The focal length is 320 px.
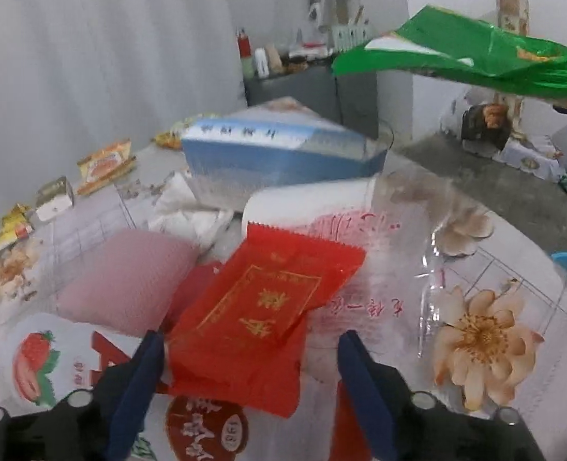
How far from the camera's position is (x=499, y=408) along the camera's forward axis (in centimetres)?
12.2

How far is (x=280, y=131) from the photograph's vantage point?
0.704ft

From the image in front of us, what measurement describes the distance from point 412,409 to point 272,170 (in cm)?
18.3

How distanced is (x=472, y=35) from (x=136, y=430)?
270 millimetres

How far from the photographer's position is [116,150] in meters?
0.430

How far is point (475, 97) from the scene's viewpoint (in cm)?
136.4

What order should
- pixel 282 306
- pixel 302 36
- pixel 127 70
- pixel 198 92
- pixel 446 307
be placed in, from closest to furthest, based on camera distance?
1. pixel 282 306
2. pixel 446 307
3. pixel 127 70
4. pixel 198 92
5. pixel 302 36

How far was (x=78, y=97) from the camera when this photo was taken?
75.9 centimetres

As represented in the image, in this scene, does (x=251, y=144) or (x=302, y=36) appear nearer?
(x=251, y=144)

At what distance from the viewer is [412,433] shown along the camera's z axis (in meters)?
0.062

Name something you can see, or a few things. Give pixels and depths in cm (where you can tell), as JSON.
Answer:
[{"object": "flat red wrapper", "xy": [262, 303], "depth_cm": 13.3}, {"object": "clear plastic bag", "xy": [402, 263]}, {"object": "blue-white box", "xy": [277, 153], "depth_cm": 21.2}, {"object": "pink cloth", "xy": [127, 278], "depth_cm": 19.6}, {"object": "white cup", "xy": [309, 205], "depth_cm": 17.8}, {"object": "flowered table", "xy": [485, 340], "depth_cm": 15.5}]

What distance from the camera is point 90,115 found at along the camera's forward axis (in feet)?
2.648

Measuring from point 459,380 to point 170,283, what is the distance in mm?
186

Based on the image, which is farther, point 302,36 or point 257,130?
point 302,36

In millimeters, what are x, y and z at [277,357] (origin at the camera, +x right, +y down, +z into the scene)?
(-1, 45, 107)

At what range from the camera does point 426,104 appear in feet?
4.245

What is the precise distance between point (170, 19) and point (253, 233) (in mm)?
965

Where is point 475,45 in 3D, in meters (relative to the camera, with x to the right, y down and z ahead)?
(0.124, -0.118, 0.149)
